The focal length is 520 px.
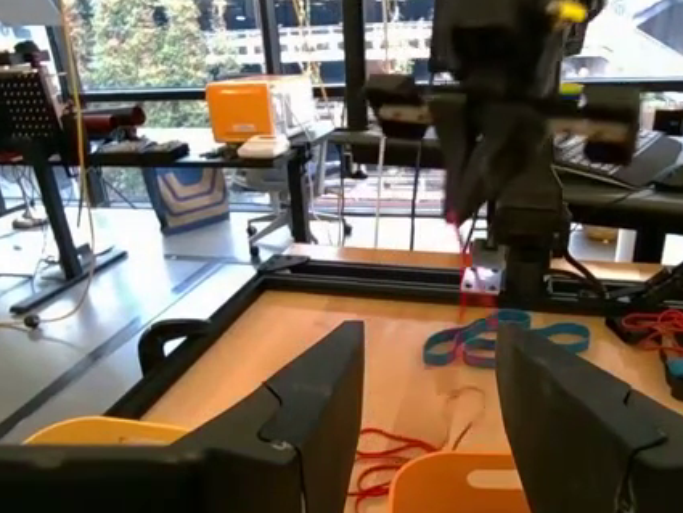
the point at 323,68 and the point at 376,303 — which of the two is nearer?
the point at 376,303

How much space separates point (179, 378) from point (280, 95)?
1.80 meters

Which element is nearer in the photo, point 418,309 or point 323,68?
point 418,309

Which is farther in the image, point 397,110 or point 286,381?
point 397,110

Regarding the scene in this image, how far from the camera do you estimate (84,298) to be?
9.160 feet

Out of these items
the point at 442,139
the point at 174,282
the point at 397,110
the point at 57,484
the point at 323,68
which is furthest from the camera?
the point at 323,68

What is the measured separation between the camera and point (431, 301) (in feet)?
2.24

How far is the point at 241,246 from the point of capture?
3.28 m

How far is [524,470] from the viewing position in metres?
0.09

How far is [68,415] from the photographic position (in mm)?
1922

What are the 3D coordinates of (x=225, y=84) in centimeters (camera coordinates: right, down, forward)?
(-46.2, -69.4, 213.9)

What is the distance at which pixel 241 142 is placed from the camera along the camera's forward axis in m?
2.19

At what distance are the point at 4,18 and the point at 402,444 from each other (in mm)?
3420

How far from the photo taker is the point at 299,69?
3.46 metres

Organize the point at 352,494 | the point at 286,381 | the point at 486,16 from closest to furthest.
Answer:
the point at 286,381 < the point at 486,16 < the point at 352,494

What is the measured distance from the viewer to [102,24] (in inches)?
141.22

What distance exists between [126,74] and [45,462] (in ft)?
13.41

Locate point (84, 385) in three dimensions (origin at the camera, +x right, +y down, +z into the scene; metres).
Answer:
(-0.981, 0.494, 2.084)

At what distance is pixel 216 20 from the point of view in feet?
11.30

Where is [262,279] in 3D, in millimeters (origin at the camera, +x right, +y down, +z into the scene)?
(-110, 32, 753)

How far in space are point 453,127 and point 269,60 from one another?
3.41m

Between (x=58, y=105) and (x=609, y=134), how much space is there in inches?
89.68

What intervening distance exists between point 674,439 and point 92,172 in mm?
4104
